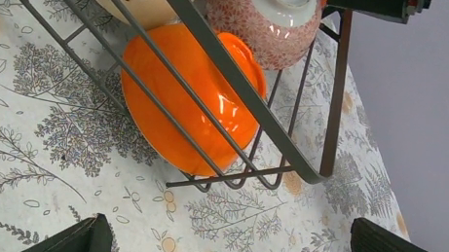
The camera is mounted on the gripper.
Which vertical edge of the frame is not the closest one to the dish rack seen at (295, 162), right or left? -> Left.
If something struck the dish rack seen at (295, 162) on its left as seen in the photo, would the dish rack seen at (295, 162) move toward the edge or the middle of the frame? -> The edge.
